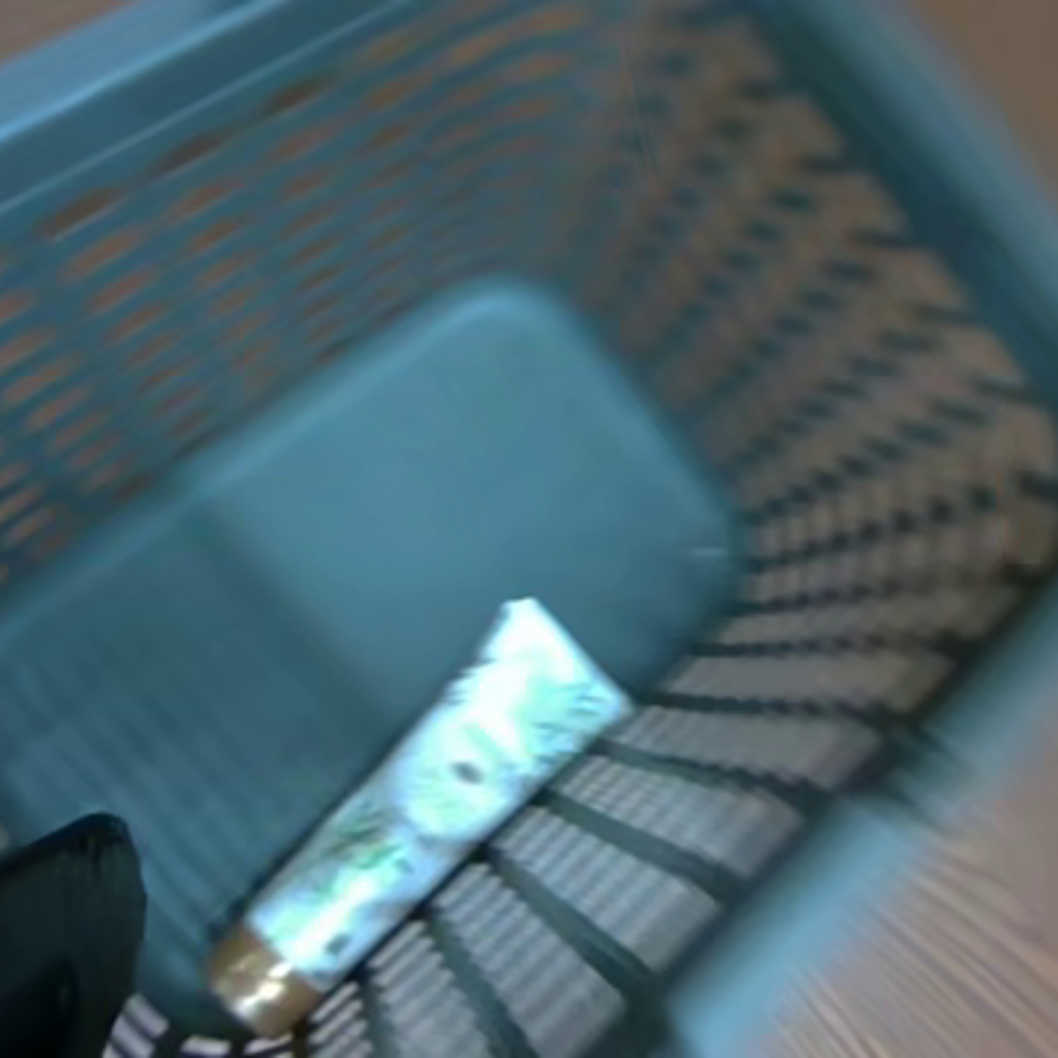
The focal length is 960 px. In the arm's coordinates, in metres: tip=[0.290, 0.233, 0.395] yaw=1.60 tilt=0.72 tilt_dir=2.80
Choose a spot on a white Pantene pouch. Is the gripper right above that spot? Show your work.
White Pantene pouch: pixel (518, 715)
Going straight down, the gripper lands at: (375, 761)
Gap right in the picture ≈ 0.064 m
Gap up in the picture ≈ 0.022 m
Picture right, in the arm's axes = (cos(yaw), sin(yaw)) = (cos(1.60), sin(1.60)) = (-0.029, 1.000)
Picture up, in the arm's axes = (-sin(yaw), cos(yaw)) = (-1.000, -0.029)
Move = gap right · picture right + gap up · picture up = 0.064 · (-0.029, 1.000) + 0.022 · (-1.000, -0.029) = (-0.024, 0.063) m
New position = tip + move = (0.290, 0.233) + (-0.024, 0.063) = (0.266, 0.296) m
Length of the move = √((-0.024)² + 0.063²) = 0.067 m
Lined up (within 0.02 m)? 0.067 ≥ 0.02, so no
